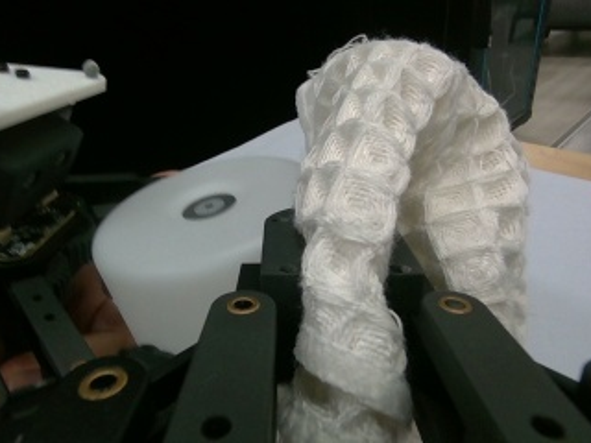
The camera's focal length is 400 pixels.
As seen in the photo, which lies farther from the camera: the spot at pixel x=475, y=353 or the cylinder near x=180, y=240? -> the cylinder near x=180, y=240
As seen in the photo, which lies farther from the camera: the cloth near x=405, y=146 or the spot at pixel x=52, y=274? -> the spot at pixel x=52, y=274
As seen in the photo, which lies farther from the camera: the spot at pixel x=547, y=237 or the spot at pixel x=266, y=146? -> the spot at pixel x=266, y=146
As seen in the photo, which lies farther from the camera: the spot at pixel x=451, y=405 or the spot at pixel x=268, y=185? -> the spot at pixel x=268, y=185
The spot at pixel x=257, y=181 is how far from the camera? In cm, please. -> 15.6 cm
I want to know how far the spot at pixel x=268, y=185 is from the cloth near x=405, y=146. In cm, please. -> 7.9 cm
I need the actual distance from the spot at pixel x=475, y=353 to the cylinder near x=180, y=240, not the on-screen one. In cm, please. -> 9.6 cm
